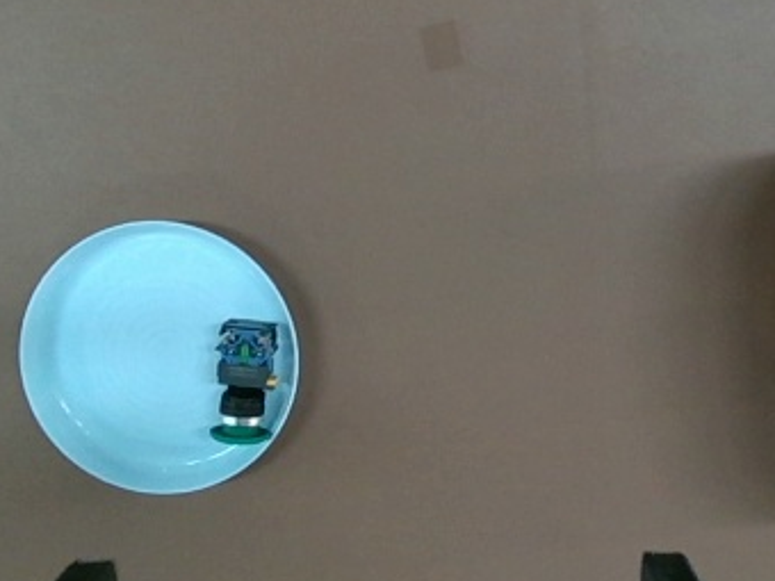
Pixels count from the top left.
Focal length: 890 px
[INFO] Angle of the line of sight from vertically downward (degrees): 10 degrees
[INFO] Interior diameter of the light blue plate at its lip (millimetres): 172 mm
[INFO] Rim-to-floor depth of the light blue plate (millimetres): 15 mm
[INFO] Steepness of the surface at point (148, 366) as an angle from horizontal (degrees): 1 degree
